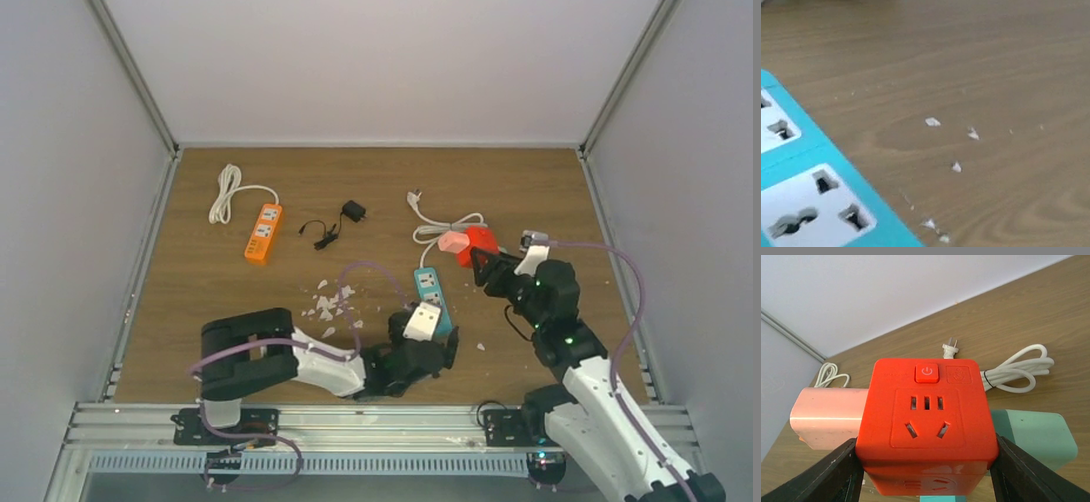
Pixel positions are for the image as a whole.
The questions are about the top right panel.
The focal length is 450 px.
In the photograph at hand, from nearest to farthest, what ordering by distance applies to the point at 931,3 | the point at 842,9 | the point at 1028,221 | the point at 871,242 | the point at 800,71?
the point at 871,242 < the point at 1028,221 < the point at 800,71 < the point at 842,9 < the point at 931,3

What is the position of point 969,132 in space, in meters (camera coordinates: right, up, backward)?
(0.023, -0.005, -0.243)

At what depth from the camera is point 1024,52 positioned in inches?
12.21

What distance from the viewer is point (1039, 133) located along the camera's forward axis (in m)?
0.253

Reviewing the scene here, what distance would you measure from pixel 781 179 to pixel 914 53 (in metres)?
0.148

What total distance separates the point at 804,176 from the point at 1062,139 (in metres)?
0.151

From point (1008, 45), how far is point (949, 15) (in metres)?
0.047

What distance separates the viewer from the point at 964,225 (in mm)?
197

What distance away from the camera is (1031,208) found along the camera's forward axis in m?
0.212

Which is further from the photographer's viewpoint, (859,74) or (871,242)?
(859,74)

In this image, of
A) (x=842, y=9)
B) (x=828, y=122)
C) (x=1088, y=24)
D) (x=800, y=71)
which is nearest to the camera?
(x=828, y=122)

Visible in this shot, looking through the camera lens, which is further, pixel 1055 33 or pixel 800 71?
pixel 1055 33

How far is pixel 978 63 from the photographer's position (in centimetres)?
29.1

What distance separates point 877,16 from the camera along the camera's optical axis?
0.309 metres

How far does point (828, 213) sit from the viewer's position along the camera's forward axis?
0.152m

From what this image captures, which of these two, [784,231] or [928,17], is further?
[928,17]

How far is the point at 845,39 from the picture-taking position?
0.284 m

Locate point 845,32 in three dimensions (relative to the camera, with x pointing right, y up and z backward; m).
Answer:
(-0.050, 0.055, -0.289)

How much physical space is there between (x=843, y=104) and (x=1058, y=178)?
11.7cm

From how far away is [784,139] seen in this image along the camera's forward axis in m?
0.178

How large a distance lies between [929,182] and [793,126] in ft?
0.225

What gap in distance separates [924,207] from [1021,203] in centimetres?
4.8

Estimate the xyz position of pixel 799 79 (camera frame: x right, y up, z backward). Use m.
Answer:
(-0.068, 0.023, -0.249)
